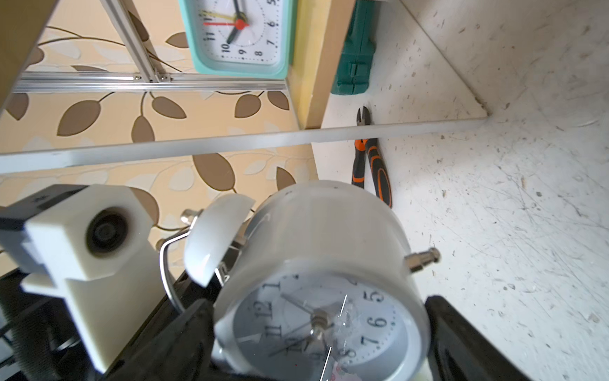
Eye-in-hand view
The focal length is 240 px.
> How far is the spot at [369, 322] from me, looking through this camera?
approx. 85 millimetres
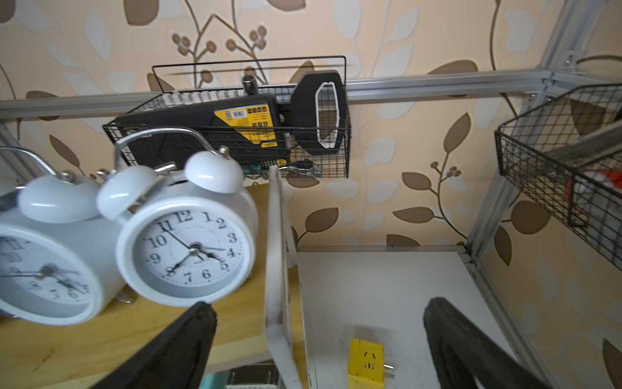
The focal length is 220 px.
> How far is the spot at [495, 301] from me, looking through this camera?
approx. 498 millimetres
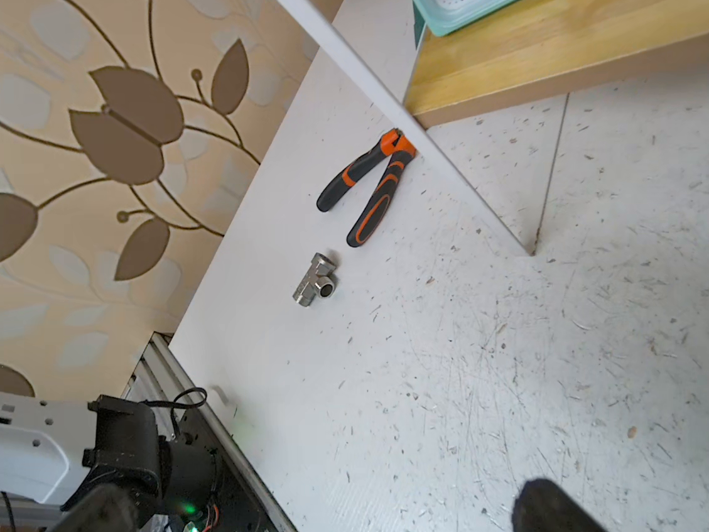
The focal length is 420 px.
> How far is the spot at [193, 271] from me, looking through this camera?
approx. 695 millimetres
